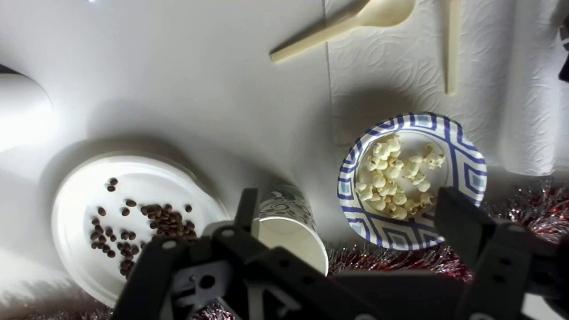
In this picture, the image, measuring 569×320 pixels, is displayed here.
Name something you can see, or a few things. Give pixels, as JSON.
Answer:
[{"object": "cup", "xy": [291, 242]}]

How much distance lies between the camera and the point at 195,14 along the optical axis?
0.333 metres

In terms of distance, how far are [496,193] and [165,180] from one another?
37.6 cm

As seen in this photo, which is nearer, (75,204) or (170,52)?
(170,52)

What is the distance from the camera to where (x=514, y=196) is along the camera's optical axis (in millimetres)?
360

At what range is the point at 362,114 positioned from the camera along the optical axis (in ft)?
1.151

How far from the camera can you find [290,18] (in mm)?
327

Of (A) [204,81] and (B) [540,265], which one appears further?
(A) [204,81]

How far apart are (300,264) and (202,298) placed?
44 mm

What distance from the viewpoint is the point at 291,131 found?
36.2cm

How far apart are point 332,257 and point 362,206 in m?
0.081

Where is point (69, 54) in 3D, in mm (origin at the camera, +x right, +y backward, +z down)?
(-228, -353, -112)

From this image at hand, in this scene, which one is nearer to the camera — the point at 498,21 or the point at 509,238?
the point at 509,238

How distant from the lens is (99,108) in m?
0.368

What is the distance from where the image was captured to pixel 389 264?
371 mm

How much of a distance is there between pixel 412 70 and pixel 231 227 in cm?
28.7

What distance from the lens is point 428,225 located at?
35.5cm

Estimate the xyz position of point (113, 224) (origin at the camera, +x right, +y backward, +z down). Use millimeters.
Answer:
(-210, -407, 79)
